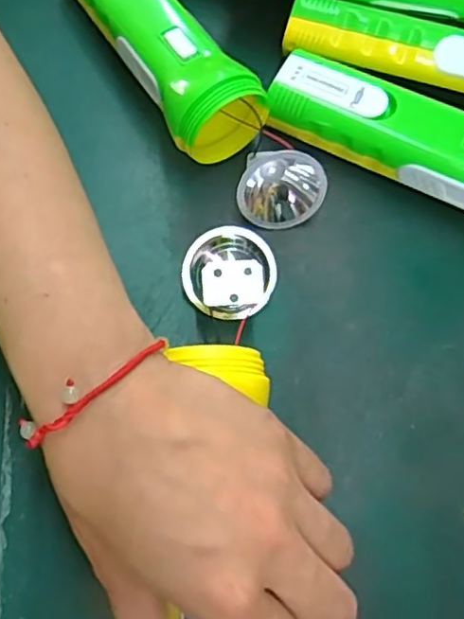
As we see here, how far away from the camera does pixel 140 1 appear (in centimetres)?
33.6

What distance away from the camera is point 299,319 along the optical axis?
0.32 meters

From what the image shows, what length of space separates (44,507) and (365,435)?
0.491 feet

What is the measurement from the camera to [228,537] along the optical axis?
205 mm

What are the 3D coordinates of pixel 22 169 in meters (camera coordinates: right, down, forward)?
(-0.082, -0.055, 0.232)

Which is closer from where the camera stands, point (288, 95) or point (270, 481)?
point (270, 481)

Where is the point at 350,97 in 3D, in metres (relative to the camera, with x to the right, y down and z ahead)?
(0.062, -0.113, 0.331)

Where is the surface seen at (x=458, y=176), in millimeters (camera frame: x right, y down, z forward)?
(110, -67, 324)

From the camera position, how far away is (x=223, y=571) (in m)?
0.20

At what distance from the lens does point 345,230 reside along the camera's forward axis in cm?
34.3

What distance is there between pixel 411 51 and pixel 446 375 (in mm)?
171

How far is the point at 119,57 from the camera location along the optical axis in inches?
13.91

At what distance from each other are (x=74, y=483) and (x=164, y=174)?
0.19 m

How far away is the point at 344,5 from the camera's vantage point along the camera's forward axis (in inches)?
13.46

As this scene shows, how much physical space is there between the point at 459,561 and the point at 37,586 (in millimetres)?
182

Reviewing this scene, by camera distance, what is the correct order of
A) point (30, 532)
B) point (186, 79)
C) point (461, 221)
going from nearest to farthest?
point (30, 532) → point (186, 79) → point (461, 221)

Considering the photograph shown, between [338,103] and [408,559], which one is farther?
[338,103]

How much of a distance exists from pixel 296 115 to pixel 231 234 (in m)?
0.08

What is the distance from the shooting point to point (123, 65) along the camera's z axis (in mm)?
352

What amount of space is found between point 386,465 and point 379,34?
0.736ft

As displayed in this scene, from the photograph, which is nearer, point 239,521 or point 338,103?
point 239,521

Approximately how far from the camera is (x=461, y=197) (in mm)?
334

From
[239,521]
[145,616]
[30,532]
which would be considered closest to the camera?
[239,521]
